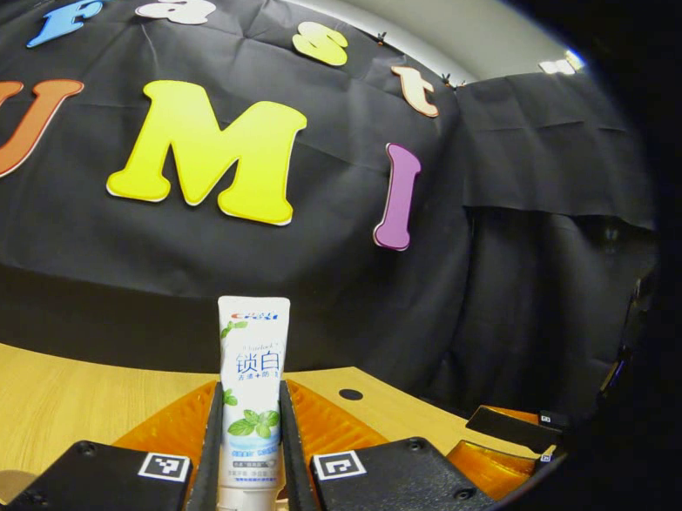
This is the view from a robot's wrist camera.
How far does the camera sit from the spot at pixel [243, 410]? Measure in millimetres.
Roughly 100 millimetres
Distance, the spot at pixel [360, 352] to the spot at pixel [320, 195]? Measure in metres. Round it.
Roughly 0.44 metres
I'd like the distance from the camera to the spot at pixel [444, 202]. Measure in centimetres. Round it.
Roughly 83 centimetres
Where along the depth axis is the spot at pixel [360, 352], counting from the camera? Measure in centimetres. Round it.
Roughly 67 centimetres
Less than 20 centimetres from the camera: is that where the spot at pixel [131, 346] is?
No
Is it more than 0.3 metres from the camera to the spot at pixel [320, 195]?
Yes
